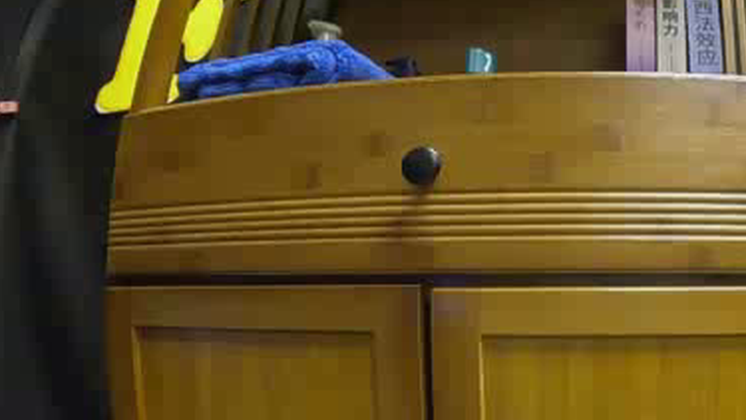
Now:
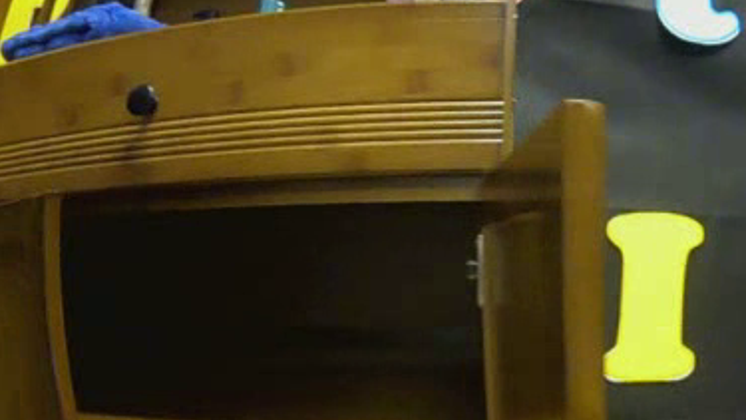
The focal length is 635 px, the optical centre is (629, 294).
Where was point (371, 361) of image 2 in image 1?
hidden
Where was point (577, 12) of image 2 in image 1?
out of view
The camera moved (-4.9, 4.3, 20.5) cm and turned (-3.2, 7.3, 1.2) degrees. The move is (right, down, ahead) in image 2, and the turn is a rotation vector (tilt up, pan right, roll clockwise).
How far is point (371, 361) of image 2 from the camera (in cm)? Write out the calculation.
In image 1: hidden, so can't triangulate
Depth ~ 80.6 cm
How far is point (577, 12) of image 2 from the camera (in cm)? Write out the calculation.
In image 1: out of view, so can't triangulate
Depth ~ 100.5 cm
